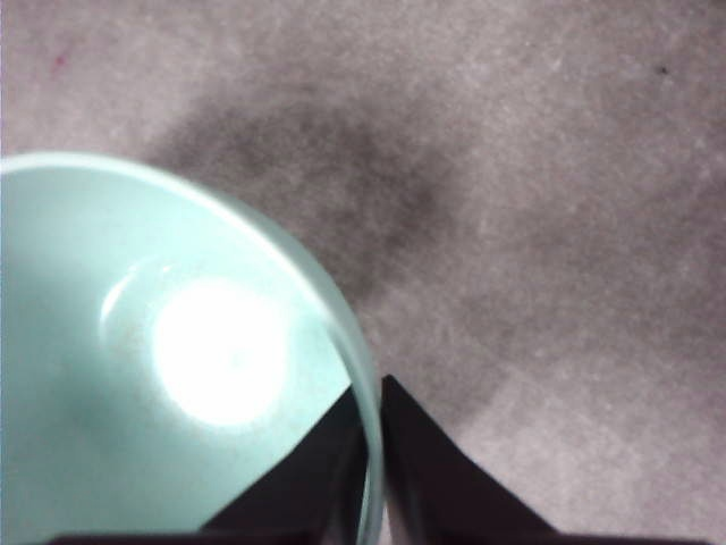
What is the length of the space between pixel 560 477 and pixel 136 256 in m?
0.134

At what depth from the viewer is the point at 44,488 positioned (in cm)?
13.3

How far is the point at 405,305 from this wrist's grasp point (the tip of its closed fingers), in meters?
0.030

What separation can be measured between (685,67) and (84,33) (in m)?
0.158

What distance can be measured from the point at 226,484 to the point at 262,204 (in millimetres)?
80

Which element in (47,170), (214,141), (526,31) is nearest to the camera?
(47,170)

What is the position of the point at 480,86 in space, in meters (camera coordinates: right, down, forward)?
(0.027, -0.046, 0.129)

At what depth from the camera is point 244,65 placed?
139 millimetres

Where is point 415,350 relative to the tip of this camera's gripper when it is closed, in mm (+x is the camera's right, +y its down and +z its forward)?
(12, -7, 23)

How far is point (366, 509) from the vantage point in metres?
0.097

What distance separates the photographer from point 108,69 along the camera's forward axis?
14.7cm

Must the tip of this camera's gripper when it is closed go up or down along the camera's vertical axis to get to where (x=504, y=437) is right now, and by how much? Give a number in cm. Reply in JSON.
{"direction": "down", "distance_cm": 1.8}

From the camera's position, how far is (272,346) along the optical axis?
149 mm

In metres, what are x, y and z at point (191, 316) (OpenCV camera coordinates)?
(-0.053, 0.013, 0.151)

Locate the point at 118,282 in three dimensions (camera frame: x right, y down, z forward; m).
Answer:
(-0.072, 0.003, 0.146)

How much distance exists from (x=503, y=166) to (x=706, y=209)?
4.9 cm

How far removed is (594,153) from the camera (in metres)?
0.127

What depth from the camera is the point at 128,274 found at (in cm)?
14.5

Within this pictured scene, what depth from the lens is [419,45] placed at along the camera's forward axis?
130mm

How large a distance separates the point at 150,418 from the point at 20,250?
5.9cm

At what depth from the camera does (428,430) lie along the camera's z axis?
0.094m

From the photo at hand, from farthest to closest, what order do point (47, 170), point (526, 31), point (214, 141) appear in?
point (214, 141)
point (526, 31)
point (47, 170)

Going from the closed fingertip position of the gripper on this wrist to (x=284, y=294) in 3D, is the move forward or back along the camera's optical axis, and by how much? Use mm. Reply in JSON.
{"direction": "forward", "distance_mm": 20}

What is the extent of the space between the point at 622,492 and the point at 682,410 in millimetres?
29

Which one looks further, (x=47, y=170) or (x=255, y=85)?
(x=255, y=85)

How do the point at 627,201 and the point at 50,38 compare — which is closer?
the point at 627,201

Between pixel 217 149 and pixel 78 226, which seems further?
pixel 217 149
